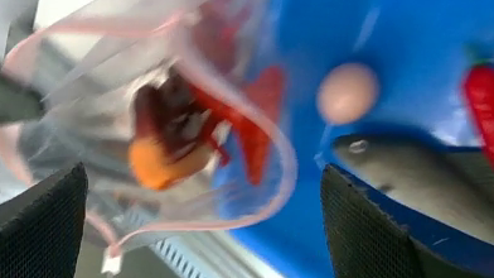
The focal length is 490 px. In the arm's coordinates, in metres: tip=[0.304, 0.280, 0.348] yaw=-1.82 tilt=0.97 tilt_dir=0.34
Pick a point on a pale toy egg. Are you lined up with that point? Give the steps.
Pale toy egg: pixel (348, 90)
Going straight down, the gripper lands at: (455, 80)
Offset right in the image ≈ -0.077 m
Offset up in the image ≈ -0.010 m
Image right, in the arm's axes = (cos(yaw), sin(yaw)) = (cos(-1.82), sin(-1.82)) = (-0.247, -0.969)
Image up, in the arm's axes = (-sin(yaw), cos(yaw)) = (0.969, -0.247)
Move = offset right × image right + offset up × image up = -0.077 × (-0.247, -0.969) + (-0.010) × (0.969, -0.247) = (0.009, 0.077) m
Target = tip + move = (0.304, 0.280) + (0.009, 0.077) = (0.313, 0.357) m
Length of the move = √(0.009² + 0.077²) = 0.078 m
Lined up (within 0.02 m)? 0.078 ≥ 0.02, so no
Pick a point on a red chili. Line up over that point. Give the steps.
Red chili: pixel (485, 89)
Going straight down, the gripper lands at: (455, 80)
Offset right in the image ≈ 0.027 m
Offset up in the image ≈ -0.004 m
Image right, in the arm's axes = (cos(yaw), sin(yaw)) = (cos(-1.82), sin(-1.82)) = (-0.247, -0.969)
Image up, in the arm's axes = (-sin(yaw), cos(yaw)) = (0.969, -0.247)
Move = offset right × image right + offset up × image up = 0.027 × (-0.247, -0.969) + (-0.004) × (0.969, -0.247) = (-0.011, -0.025) m
Target = tip + move = (0.304, 0.280) + (-0.011, -0.025) = (0.293, 0.255) m
Length of the move = √((-0.011)² + (-0.025)²) = 0.027 m
Already lined up (within 0.02 m)? 0.027 ≥ 0.02, so no
